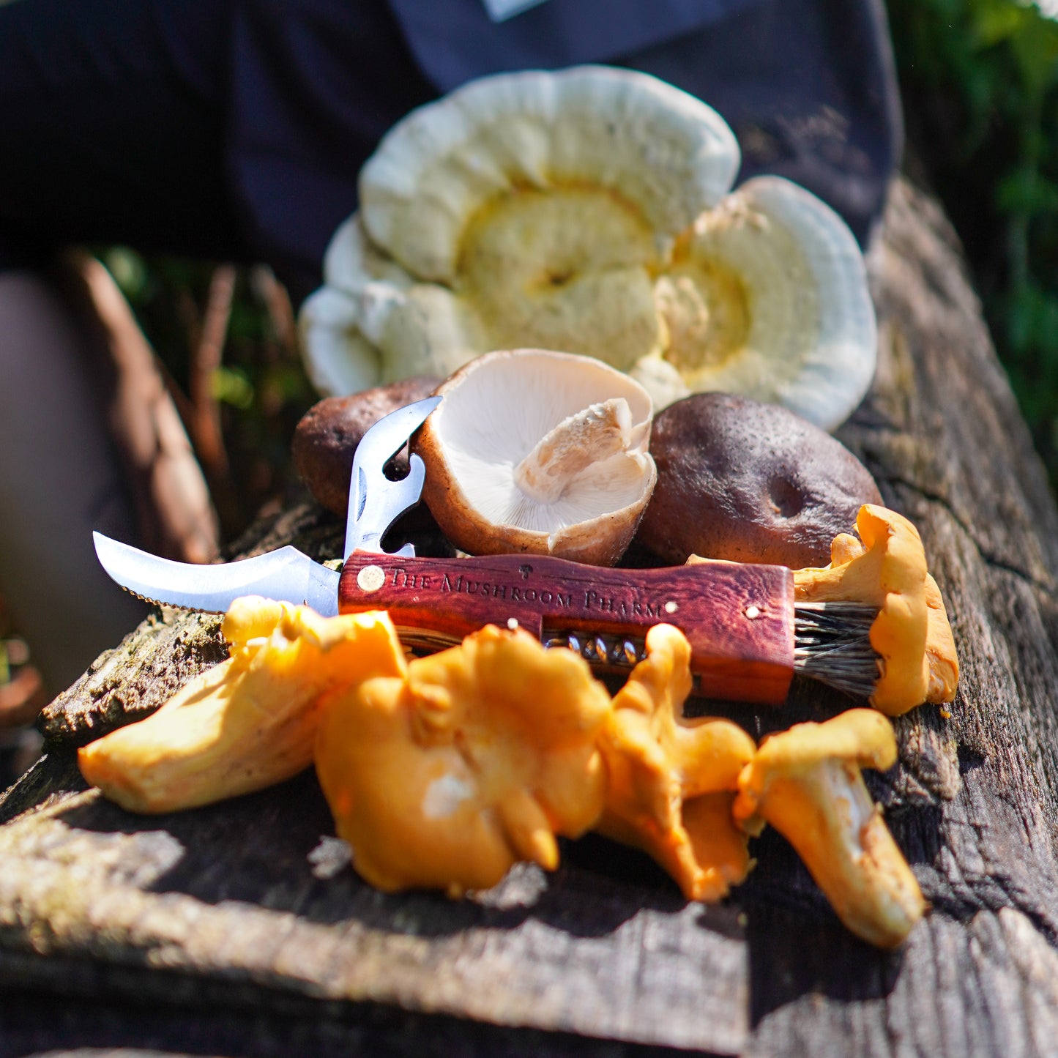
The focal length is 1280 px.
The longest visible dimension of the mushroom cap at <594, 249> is 18.0 centimetres.
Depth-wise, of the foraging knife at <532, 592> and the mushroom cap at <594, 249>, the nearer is the foraging knife.
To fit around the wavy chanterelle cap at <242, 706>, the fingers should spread 3.6 centimetres.
